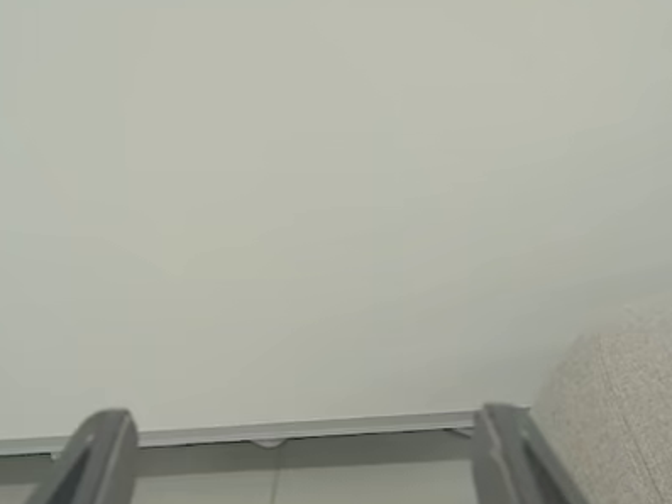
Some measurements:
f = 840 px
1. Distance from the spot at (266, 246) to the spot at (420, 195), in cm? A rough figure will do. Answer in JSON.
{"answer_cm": 15}
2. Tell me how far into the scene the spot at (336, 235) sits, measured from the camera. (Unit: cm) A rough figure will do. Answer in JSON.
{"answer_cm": 78}
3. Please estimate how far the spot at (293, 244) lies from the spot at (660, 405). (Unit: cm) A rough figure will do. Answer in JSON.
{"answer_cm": 43}
